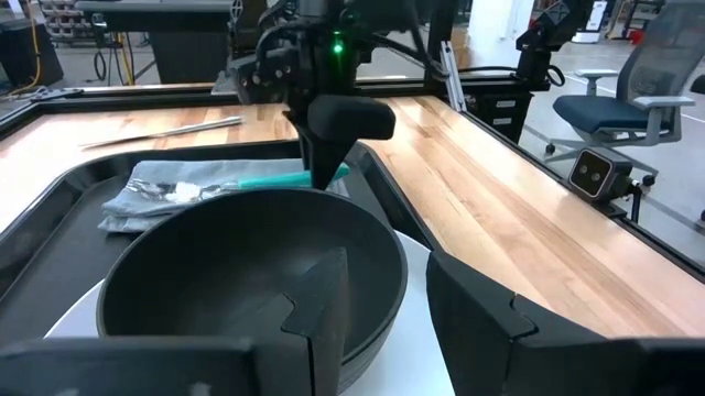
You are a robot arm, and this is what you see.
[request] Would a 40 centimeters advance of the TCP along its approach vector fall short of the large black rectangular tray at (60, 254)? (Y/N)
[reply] N.
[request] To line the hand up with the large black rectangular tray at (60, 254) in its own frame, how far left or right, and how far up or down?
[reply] Left 28.1 centimeters, then down 10.1 centimeters.
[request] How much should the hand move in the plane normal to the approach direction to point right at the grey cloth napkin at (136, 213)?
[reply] Left 22.3 centimeters, then down 7.3 centimeters.
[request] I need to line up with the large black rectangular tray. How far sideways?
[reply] Left 28.1 centimeters.
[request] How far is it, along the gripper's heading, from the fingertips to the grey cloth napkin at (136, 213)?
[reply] Approx. 21.9 centimeters.
